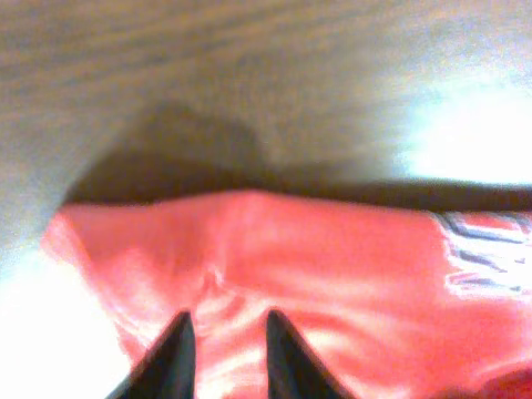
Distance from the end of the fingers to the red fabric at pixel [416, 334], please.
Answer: About 136 mm.
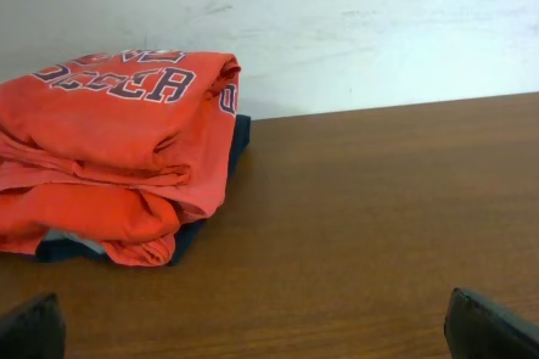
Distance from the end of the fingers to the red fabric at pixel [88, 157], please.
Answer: About 273 mm.
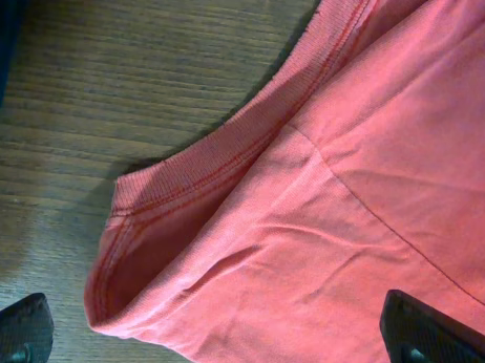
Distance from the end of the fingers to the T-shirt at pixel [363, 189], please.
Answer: About 105 mm.
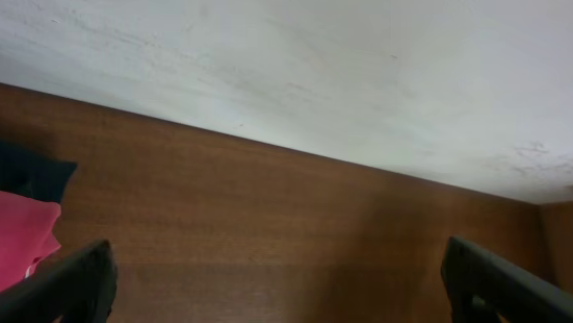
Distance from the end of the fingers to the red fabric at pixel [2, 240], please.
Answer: About 153 mm.
